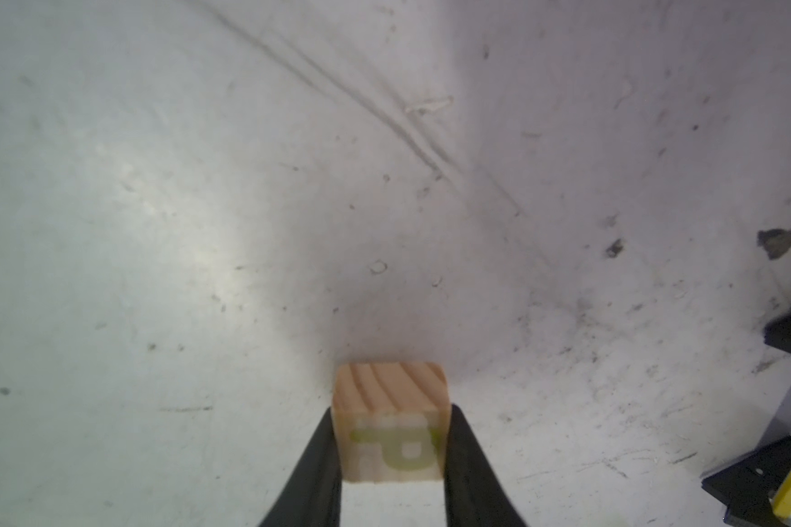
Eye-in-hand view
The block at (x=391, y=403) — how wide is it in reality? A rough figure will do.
3 centimetres
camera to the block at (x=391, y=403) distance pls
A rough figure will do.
8 centimetres
